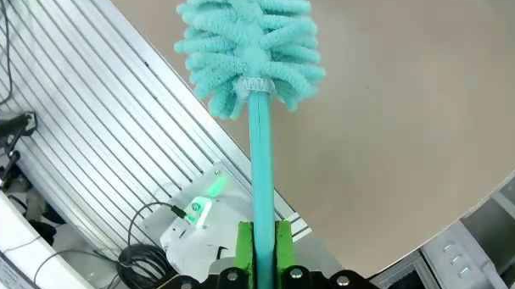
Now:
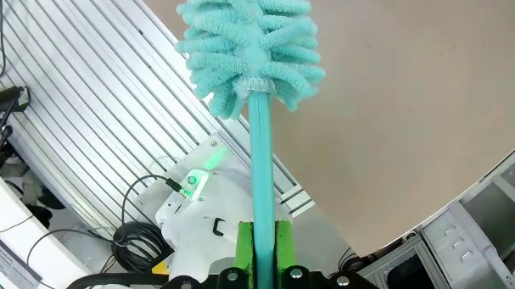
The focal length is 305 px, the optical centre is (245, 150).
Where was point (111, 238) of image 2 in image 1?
[117, 259]
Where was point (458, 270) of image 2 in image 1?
[456, 285]
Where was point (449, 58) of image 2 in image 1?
[443, 94]
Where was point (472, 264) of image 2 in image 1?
[469, 280]
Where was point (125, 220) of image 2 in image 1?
[131, 243]
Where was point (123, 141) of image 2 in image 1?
[129, 167]
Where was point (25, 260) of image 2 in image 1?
[32, 278]
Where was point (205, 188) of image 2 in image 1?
[209, 215]
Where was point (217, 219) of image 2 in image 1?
[221, 248]
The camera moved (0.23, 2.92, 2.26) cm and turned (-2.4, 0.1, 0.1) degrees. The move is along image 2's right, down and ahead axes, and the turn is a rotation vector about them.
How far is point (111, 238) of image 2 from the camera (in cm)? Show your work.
In image 1: (117, 259)
Lens distortion: too large to triangulate
Depth by eye ≈ 66.3 cm
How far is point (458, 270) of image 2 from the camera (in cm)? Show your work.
In image 1: (456, 285)
Lens distortion: too large to triangulate
Depth by eye ≈ 103.5 cm
